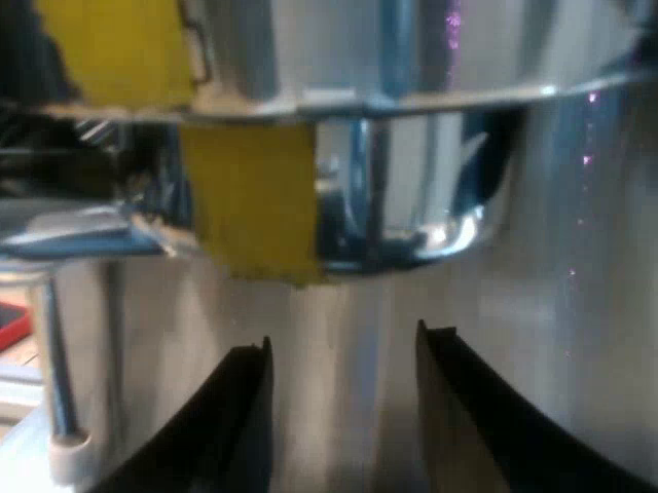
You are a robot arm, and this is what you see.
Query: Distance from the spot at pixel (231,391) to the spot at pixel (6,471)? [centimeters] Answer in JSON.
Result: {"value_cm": 19.4}
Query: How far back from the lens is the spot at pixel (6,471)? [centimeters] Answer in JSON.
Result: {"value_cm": 23.7}
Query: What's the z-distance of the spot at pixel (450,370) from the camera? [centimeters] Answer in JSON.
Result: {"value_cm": 9.3}
